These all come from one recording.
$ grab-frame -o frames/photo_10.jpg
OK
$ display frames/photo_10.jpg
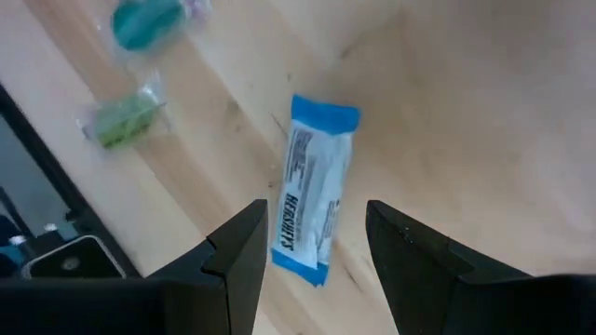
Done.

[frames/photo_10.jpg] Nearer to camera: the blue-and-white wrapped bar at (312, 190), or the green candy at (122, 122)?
The blue-and-white wrapped bar
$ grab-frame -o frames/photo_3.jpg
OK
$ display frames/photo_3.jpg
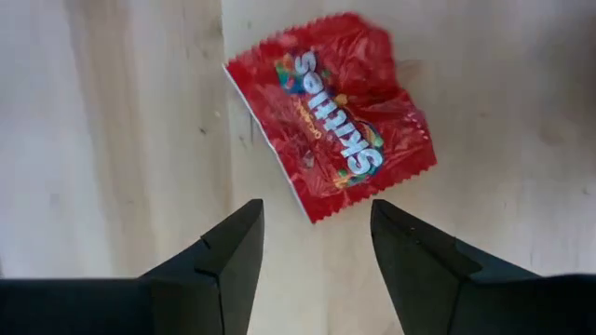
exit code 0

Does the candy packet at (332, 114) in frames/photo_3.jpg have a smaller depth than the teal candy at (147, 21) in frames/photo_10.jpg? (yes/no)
Yes
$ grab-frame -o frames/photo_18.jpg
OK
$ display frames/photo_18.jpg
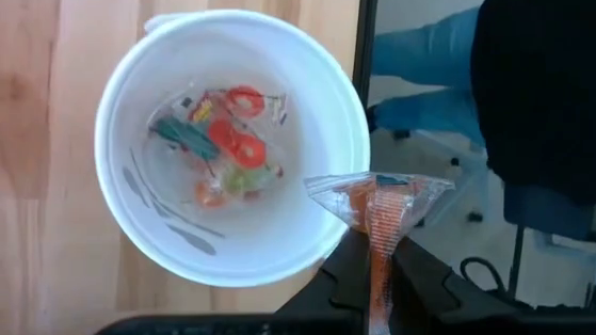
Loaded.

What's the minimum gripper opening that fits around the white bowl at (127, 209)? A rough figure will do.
6 inches
